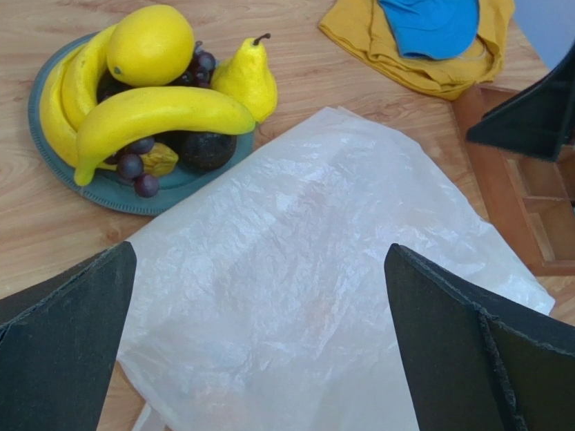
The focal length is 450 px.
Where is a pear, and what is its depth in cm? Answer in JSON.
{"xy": [250, 77], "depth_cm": 42.7}
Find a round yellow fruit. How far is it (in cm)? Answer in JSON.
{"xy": [148, 43], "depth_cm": 37.1}
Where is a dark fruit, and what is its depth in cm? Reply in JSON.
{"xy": [206, 150], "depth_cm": 41.4}
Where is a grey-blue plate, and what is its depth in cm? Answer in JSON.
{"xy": [47, 150], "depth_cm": 40.0}
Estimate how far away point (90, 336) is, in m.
0.11
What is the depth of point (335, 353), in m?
0.43
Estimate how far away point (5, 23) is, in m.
0.47
